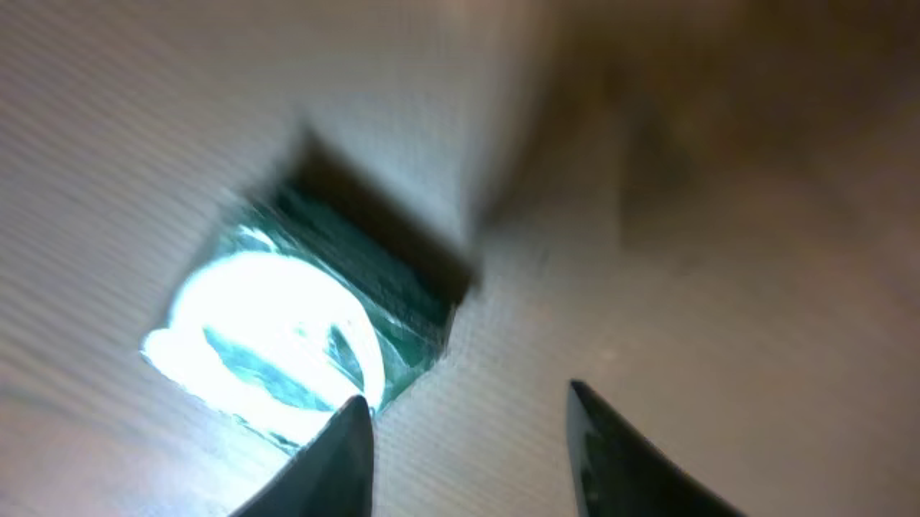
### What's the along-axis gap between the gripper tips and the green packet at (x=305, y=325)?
0.043 m

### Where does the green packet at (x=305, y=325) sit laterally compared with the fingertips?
Left: 0.044 m

